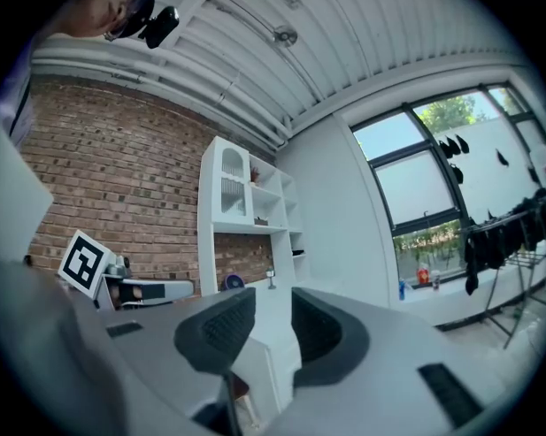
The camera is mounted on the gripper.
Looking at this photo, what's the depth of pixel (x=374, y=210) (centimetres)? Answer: It's roughly 110.9 centimetres from the lens.
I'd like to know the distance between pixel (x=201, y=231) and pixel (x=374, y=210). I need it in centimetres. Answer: My estimate is 148.1 centimetres.
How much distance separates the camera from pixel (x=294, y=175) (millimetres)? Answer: I'd estimate 1768 millimetres.
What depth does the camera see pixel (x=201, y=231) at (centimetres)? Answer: That's 78.9 centimetres.
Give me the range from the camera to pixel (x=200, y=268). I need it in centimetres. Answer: 76.3 centimetres.
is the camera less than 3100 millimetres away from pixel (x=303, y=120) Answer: yes
